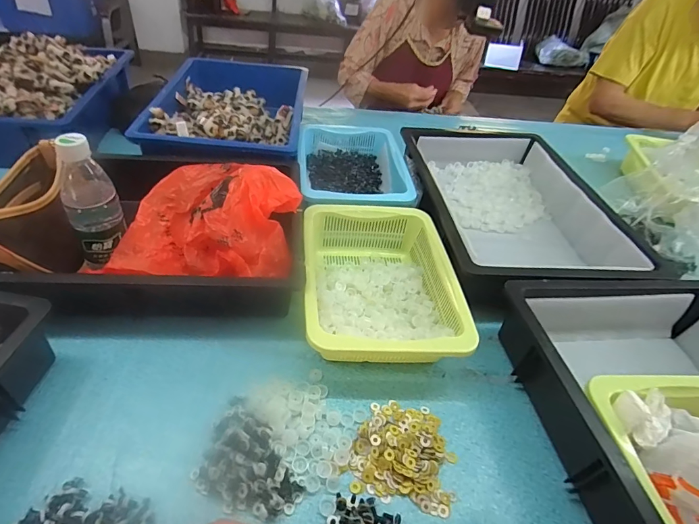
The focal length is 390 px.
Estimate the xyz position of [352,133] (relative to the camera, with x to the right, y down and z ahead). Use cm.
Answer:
(0.3, -29.3, 90.0)

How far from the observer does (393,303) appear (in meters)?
0.589

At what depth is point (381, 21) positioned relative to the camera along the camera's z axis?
4.128 ft

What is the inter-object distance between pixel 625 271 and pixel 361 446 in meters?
0.448

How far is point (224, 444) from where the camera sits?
1.345 ft

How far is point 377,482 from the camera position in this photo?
414 millimetres

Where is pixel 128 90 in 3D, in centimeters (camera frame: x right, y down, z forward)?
(-58.6, -45.5, 97.6)

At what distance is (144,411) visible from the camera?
42.4cm

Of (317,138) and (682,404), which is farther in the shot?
(317,138)

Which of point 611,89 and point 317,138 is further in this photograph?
point 611,89

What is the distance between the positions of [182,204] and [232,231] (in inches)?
4.72

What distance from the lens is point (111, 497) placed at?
355mm

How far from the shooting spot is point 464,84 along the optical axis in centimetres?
148.6

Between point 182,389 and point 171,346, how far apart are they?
2.67 inches

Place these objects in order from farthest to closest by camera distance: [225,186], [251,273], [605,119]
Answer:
[605,119] → [225,186] → [251,273]

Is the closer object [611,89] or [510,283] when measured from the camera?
[510,283]

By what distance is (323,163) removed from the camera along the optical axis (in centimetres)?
85.5

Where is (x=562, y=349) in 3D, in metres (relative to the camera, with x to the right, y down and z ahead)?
(0.290, 0.121, 0.579)

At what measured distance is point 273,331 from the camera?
0.542 meters

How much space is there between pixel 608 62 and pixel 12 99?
5.462ft

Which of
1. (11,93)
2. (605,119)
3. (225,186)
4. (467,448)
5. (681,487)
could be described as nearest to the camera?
(681,487)

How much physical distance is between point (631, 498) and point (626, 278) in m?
0.321

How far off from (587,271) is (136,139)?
0.775 m
